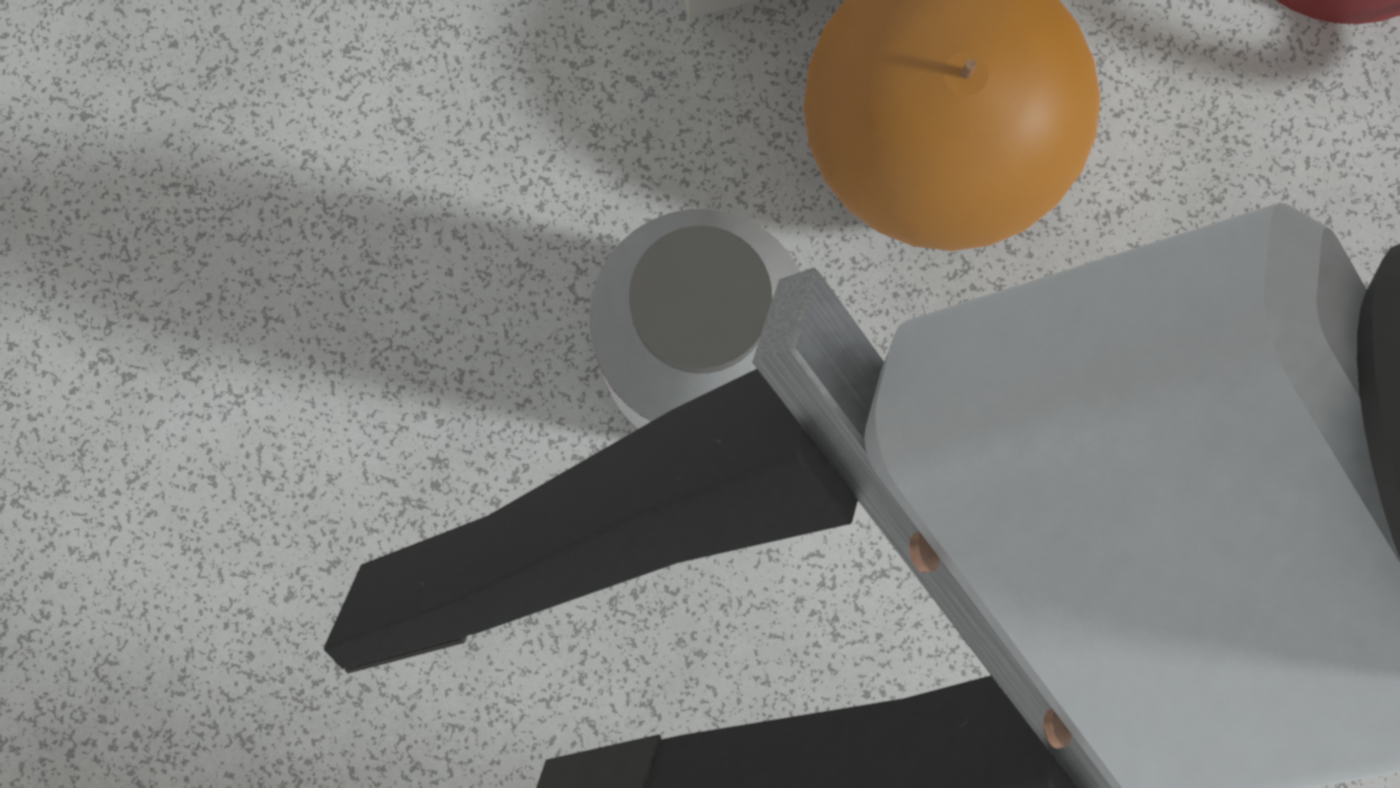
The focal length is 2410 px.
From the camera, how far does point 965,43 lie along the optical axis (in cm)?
57.2

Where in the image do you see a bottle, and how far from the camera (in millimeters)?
(683, 308), 503 millimeters

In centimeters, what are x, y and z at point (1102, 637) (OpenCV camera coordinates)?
(4.7, 2.9, 28.4)

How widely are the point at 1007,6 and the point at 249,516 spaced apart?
234 millimetres

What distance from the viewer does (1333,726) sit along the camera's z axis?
28.5 cm

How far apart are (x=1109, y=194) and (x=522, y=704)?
204 mm

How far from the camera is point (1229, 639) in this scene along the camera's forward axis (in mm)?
279

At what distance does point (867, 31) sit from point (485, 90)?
0.11 m

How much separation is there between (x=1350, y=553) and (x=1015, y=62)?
1.057ft

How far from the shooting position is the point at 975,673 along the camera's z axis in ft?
2.05

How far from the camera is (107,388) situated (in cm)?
63.2

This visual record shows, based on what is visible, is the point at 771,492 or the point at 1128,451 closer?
the point at 1128,451

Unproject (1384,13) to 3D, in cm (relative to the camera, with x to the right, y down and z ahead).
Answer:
(17.9, -10.0, 63.1)

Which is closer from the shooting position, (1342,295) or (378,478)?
(1342,295)

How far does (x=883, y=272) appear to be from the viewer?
0.64 metres

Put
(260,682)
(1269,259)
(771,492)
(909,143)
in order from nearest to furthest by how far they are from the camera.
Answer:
(1269,259) → (771,492) → (909,143) → (260,682)

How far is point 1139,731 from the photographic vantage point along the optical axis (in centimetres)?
29.5

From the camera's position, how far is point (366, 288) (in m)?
0.63
